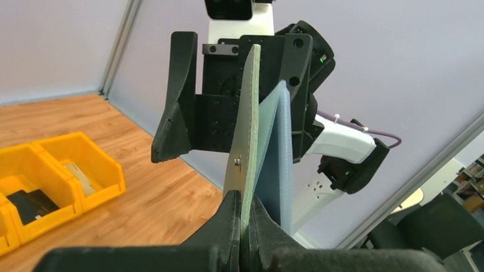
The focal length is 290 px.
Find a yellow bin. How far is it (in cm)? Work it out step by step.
Pixel: (66, 149)
Edge pixels: (60, 136), (110, 199)
Apparent size = √((110 - 60)² + (199 - 136)²) = 80 px
Real size ≈ 18.5 cm
Distance = focal length · real size / apparent size = 290 · 18.5 / 80 = 67.1 cm
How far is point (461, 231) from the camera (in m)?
2.125
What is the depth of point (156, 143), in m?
0.181
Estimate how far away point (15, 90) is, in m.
0.754
